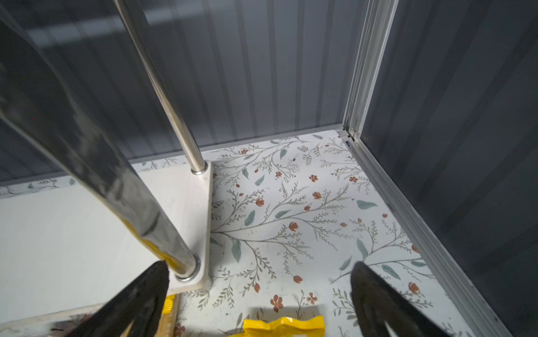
Report fingertip-to-yellow bag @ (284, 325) range. Report lengths in centimetres.
=> ~17.0 cm
